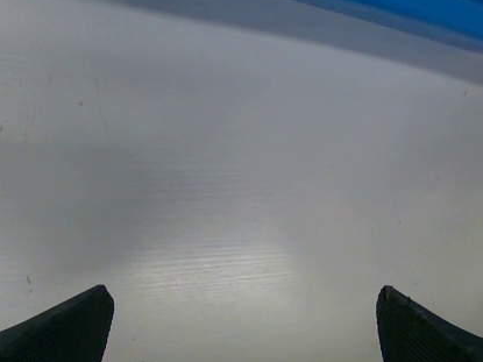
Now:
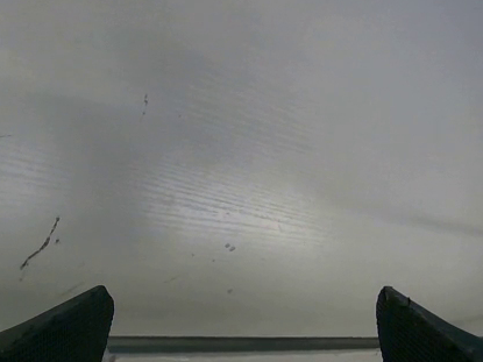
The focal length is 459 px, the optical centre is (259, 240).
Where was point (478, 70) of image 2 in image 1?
[314, 156]
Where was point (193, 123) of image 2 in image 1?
[75, 283]
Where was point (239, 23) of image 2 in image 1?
[85, 200]
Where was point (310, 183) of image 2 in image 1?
[197, 291]
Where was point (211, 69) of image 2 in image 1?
[74, 239]
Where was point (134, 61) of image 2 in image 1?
[7, 256]
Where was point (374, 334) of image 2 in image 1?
out of view
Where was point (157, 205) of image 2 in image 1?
hidden
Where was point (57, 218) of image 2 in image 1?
out of view
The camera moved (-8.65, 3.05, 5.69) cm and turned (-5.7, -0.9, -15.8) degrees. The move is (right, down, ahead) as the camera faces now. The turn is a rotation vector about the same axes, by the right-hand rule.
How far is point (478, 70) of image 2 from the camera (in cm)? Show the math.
Match in image 1: (314, 156)
Lens distortion: small
Without the rotation = (314, 156) rotated by (5.7, 0.9, 15.8) degrees = (350, 128)
Shift in x = 350 - 478 = -128 px
Pixels from centre = 350 - 259 = 91 px
Depth = (focal length * move right - pixels from centre * move ahead) / shift = (459 * (-8.65) - 91 * 5.69) / (-128) = (-3970.35 - 517.79) / (-128) = -4488.14 / (-128) = 35.1 cm
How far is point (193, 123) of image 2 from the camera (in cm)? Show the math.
Match in image 1: (75, 283)
Lens distortion: small
Without the rotation = (75, 283) rotated by (5.7, 0.9, 15.8) degrees = (85, 187)
Shift in x = 85 - 193 = -108 px
Pixels from centre = 85 - 259 = -174 px
Depth = (focal length * move right - pixels from centre * move ahead) / shift = (459 * (-8.65) - (-174) * 5.69) / (-108) = (-3970.35 - (-990.06)) / (-108) = -2980.29 / (-108) = 27.6 cm
